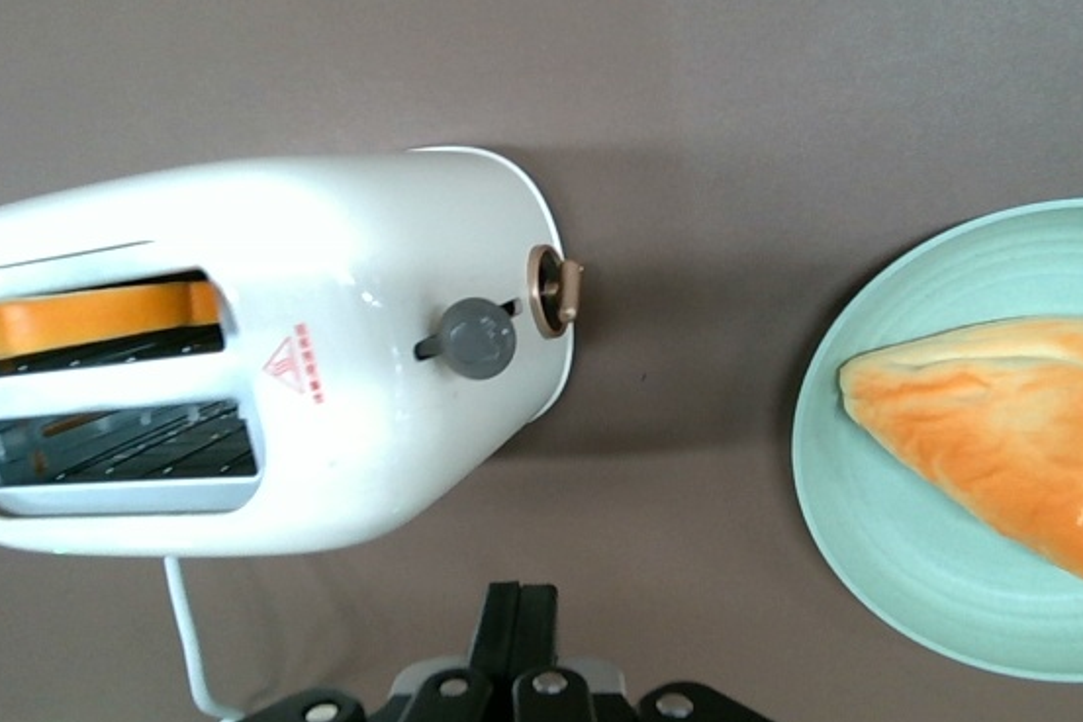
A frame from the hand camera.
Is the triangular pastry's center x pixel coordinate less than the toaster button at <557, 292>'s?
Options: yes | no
no

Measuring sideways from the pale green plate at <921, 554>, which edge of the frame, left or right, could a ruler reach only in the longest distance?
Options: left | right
left

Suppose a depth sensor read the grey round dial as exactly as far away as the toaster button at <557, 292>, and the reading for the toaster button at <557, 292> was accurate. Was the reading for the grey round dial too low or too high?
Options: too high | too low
too high

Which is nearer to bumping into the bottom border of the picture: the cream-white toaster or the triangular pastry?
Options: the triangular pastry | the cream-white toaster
the triangular pastry

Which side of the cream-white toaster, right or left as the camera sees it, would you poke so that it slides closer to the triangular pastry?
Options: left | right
left

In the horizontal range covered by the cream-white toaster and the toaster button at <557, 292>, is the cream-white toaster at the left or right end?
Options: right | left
left

